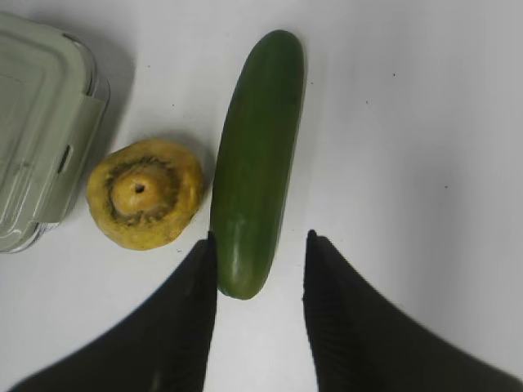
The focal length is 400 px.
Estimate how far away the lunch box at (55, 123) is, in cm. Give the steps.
Actual size ≈ 12.5 cm
Opposite edges: (55, 28), (55, 224)
Size in pixels = 224 - 28 = 196 px
Distance from the camera = focal length × actual size / size in pixels = 400 × 12.5 / 196 = 25.5 cm
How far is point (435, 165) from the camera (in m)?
0.276
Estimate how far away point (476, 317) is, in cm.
27.0
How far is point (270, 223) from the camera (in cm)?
25.7
